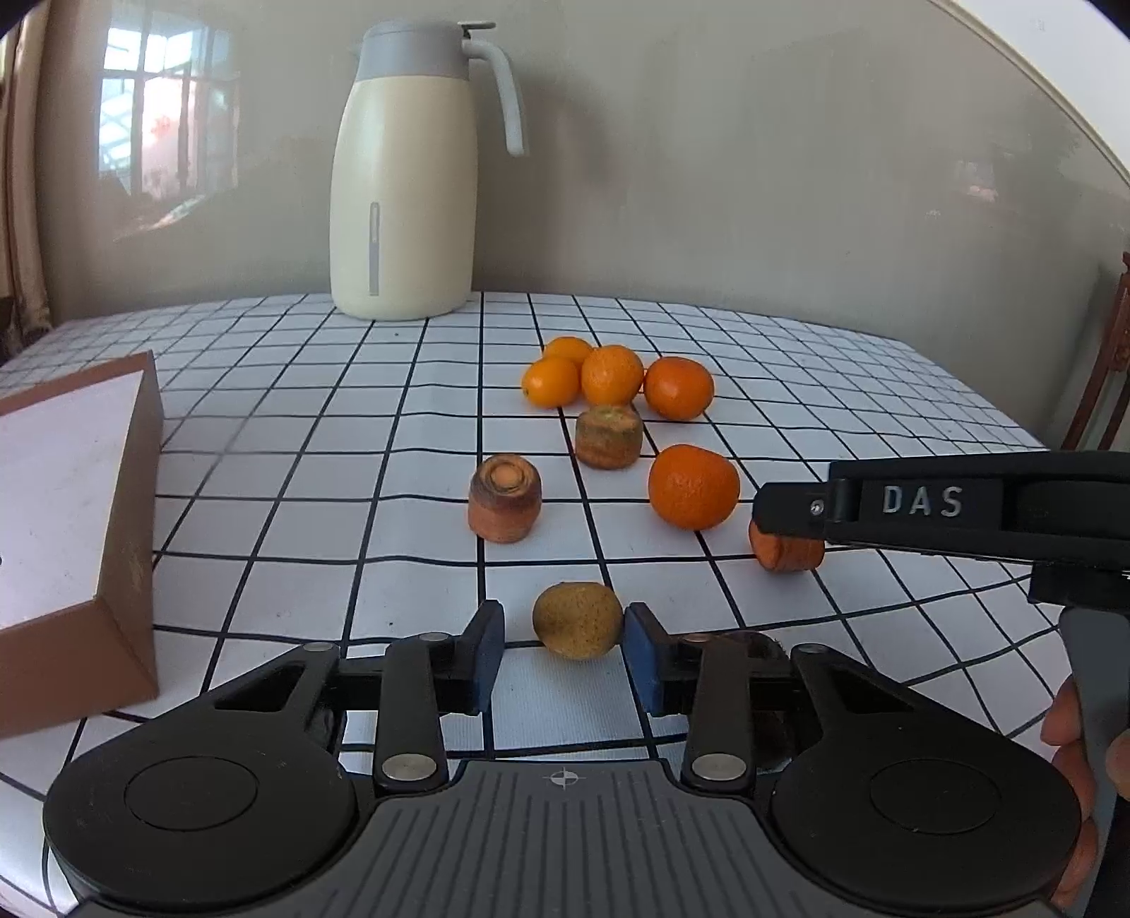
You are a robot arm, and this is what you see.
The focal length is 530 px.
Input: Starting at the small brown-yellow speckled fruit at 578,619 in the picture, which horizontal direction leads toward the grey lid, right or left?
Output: left
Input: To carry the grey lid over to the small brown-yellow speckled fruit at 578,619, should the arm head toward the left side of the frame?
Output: no
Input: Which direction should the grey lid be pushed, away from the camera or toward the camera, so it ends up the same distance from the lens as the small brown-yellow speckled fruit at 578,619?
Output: toward the camera
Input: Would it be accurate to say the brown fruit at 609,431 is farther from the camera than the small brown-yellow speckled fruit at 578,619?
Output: yes
